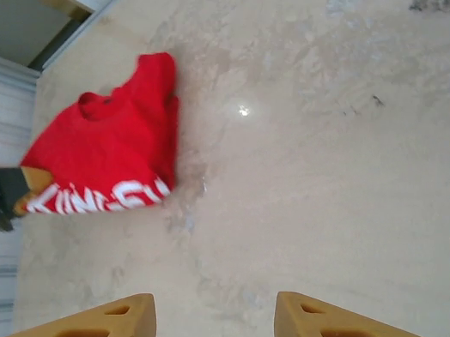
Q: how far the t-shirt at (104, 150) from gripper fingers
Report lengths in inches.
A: It's 13.6 in.
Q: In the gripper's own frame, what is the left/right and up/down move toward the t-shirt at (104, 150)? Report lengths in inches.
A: The gripper should go 5.3 in left and 2.8 in down.
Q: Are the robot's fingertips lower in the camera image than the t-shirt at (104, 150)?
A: Yes.
